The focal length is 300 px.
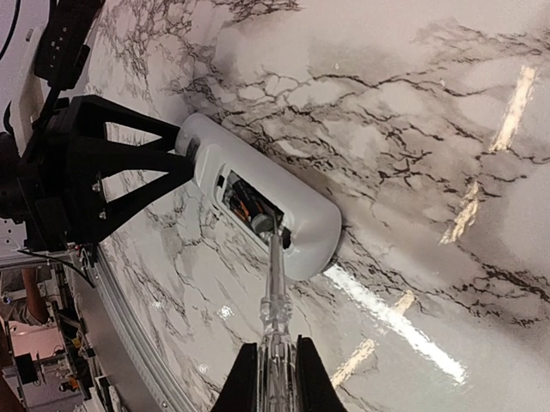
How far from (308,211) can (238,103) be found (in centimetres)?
9.4

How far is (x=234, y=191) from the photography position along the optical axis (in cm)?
16.4

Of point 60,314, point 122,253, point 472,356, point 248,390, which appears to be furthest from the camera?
point 60,314

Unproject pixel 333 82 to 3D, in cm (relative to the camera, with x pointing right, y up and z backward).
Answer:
(3.3, 6.0, -13.7)

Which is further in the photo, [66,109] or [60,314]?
[60,314]

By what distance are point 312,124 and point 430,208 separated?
72mm

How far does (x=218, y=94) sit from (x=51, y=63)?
115mm

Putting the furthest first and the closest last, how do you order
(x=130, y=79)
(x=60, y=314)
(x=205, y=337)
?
(x=60, y=314)
(x=130, y=79)
(x=205, y=337)

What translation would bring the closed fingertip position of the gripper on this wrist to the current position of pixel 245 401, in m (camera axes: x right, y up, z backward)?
(-0.008, 0.004, 0.034)

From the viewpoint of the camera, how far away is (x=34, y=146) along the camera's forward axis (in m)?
0.13

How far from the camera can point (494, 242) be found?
3.62 inches

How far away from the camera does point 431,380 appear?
0.358ft

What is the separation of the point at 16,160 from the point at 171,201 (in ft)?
0.46

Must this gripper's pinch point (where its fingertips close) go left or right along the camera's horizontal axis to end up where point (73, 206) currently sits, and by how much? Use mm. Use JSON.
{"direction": "left", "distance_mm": 112}

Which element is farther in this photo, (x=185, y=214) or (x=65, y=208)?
(x=185, y=214)

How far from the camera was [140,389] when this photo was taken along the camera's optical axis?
1.371 ft

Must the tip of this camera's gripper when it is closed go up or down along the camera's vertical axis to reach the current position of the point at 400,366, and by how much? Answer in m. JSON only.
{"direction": "down", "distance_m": 0.029}

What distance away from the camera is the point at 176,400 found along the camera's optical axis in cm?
31.1

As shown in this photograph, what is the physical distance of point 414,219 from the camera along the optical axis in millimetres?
116

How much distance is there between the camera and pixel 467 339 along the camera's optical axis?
0.325ft

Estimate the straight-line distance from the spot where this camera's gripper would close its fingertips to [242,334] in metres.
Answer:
0.12

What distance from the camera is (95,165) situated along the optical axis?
0.458ft

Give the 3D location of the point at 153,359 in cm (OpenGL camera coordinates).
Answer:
(-15.6, -21.1, -34.4)

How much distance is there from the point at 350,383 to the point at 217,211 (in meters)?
0.14

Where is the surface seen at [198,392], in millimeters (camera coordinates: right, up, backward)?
(-73, -200, -265)

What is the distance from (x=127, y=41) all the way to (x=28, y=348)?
12.652 feet

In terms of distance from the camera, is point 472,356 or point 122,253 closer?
point 472,356
